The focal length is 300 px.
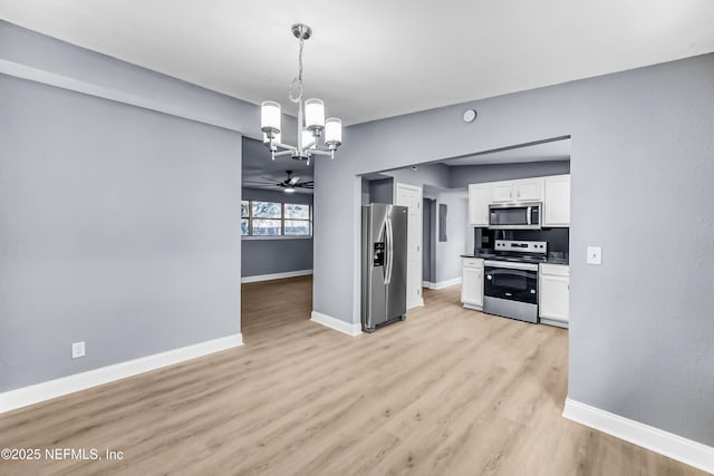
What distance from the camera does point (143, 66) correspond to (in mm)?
2604

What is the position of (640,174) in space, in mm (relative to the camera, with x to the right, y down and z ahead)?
(1963, -440, 2082)

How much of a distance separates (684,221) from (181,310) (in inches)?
167

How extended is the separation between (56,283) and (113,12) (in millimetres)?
2101

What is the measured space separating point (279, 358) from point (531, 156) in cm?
499

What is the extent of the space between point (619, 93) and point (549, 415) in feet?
8.06

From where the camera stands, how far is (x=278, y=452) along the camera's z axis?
1.91m

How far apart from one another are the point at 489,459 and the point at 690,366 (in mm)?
1430

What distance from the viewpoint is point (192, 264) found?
3.24 m

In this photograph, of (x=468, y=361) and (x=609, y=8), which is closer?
(x=609, y=8)

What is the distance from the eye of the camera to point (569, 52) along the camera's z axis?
206 cm

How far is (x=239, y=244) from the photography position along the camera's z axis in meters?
3.66

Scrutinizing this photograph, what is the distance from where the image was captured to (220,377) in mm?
2850

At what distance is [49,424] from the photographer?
2.13 m

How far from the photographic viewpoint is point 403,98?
3.01 metres

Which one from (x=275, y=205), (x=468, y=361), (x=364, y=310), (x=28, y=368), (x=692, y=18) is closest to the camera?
(x=692, y=18)

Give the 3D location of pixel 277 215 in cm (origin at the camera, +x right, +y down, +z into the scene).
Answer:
(-233, -65, 879)

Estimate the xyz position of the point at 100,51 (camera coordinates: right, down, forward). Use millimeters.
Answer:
(-2042, -1486, 2402)

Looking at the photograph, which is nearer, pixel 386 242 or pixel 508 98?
pixel 508 98

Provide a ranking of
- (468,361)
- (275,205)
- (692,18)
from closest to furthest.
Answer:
(692,18) → (468,361) → (275,205)

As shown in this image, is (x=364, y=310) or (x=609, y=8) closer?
(x=609, y=8)

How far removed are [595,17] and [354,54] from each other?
4.92 feet

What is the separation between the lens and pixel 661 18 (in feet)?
5.54
